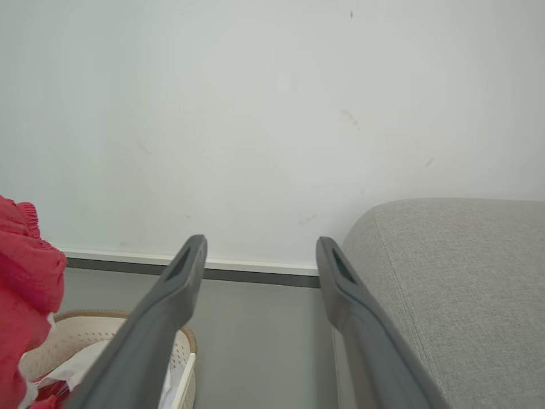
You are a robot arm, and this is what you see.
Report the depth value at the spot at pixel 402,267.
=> 317 millimeters.
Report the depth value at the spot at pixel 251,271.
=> 712 millimeters.
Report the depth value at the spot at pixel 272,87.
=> 518 millimeters.
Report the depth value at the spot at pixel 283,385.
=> 502 millimeters.
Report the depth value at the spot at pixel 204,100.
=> 540 millimeters.
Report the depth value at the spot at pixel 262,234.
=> 672 millimeters.
